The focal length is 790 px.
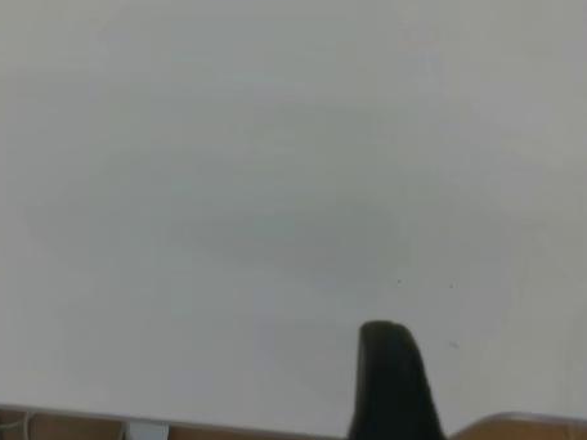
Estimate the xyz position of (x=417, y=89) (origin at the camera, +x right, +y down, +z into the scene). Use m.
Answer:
(0.087, -0.092, 0.558)

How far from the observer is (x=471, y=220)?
517mm

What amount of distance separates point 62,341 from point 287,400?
0.14m

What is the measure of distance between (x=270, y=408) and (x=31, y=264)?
17.7cm

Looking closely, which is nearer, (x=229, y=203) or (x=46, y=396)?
(x=46, y=396)

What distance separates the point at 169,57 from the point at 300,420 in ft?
0.89

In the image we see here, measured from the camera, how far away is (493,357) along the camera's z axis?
1.579ft

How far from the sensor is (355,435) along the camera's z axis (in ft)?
0.32

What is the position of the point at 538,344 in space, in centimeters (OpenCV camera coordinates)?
(14.7, 7.4, 48.5)

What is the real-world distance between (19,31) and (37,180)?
12.6 cm

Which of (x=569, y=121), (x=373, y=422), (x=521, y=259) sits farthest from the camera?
(x=569, y=121)

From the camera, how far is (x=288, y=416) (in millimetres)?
464

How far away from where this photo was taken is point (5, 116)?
54.1 cm

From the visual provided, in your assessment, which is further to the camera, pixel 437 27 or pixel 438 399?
pixel 437 27

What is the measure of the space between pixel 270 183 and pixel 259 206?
1.9cm

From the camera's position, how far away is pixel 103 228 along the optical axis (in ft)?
1.67

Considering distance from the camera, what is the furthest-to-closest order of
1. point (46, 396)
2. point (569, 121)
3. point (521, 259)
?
point (569, 121)
point (521, 259)
point (46, 396)

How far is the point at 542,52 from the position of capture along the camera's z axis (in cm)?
57.2

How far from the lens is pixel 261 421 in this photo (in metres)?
0.46

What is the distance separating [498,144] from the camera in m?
0.54

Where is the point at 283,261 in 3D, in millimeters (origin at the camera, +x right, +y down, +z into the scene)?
(-6, 27, 502)

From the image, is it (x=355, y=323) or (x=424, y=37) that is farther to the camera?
(x=424, y=37)

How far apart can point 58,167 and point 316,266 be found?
0.610ft
